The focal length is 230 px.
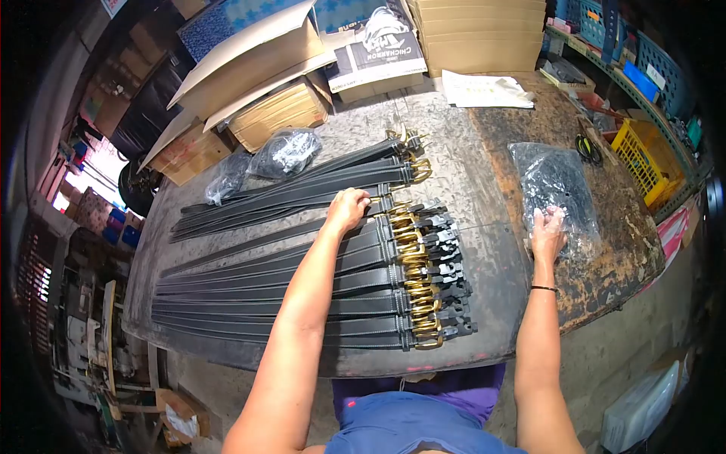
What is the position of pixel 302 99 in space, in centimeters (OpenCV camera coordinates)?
(-21.0, -43.5, 66.0)

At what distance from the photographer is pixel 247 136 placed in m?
0.733

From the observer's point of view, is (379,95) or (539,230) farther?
(379,95)

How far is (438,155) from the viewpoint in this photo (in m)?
0.596

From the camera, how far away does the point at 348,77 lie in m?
0.640

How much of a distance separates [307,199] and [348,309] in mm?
333

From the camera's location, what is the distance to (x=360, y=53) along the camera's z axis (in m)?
0.600

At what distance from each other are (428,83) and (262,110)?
63.8cm

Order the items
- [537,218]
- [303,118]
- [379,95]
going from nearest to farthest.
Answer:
[537,218] < [303,118] < [379,95]

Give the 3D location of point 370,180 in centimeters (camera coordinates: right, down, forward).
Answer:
(1.4, -13.0, 58.3)

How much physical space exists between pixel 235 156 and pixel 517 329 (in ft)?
3.491

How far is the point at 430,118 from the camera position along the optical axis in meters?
0.668

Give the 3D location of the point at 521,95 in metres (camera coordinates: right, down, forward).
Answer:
(0.563, -0.490, 0.590)

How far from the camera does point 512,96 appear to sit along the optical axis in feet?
1.974

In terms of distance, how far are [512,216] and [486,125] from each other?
0.330 meters

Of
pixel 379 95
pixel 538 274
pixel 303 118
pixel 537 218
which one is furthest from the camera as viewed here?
pixel 379 95

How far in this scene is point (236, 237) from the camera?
0.680m

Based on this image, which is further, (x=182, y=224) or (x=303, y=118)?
(x=182, y=224)

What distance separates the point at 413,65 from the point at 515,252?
2.067 ft

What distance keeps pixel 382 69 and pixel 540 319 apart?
790 mm

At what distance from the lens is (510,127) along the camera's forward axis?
0.576 m

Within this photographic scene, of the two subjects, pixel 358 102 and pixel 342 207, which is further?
pixel 358 102

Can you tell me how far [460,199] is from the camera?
1.713 ft
